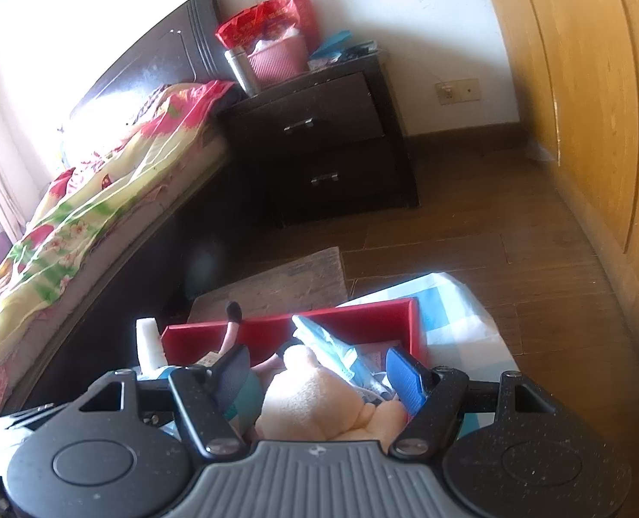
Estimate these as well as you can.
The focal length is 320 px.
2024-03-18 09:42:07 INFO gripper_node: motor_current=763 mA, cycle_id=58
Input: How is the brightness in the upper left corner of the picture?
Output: It is overexposed, with bright light washing out the detail there.
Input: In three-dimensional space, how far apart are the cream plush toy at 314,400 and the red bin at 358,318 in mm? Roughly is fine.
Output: 99mm or so.
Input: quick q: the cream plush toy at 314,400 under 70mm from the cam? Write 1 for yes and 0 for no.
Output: 0
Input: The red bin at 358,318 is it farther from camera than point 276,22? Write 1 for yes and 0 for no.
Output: 0
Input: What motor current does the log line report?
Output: 763 mA
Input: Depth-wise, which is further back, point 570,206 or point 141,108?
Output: Looks like point 141,108.
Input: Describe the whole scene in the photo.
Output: A black gripper with blue fingertips is held over a red container holding a plush toy and other small items on a bedroom floor. Behind it are a bed with a colourful floral cover and a dark nightstand with things piled on top. The floor is brown, and wooden panels run along the right side.
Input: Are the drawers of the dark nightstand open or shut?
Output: They are shut.
